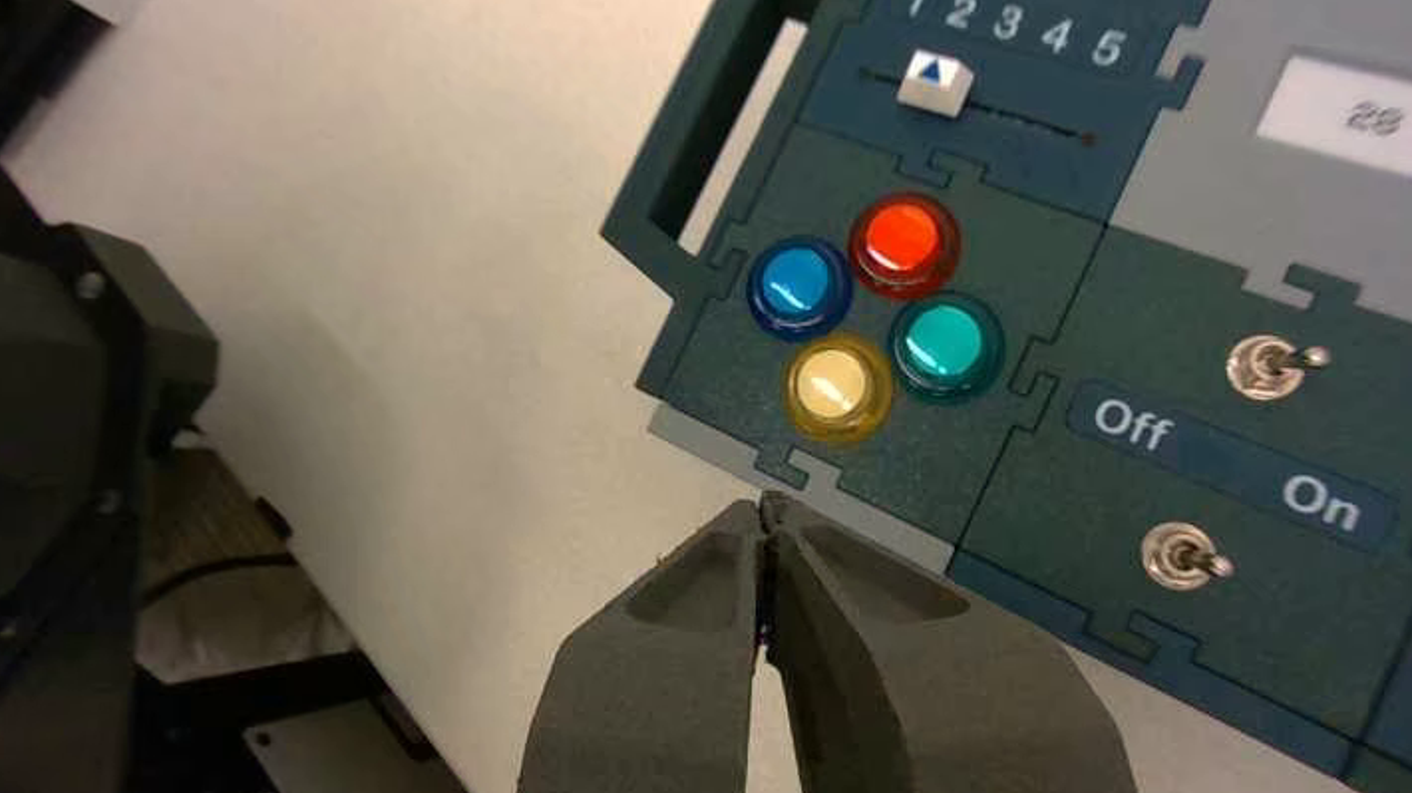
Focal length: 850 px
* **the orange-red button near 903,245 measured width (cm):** 3
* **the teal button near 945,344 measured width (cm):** 3
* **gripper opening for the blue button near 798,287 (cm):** 3
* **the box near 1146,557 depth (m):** 0.22
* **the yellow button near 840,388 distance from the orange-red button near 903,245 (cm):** 5
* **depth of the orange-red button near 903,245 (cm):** 24
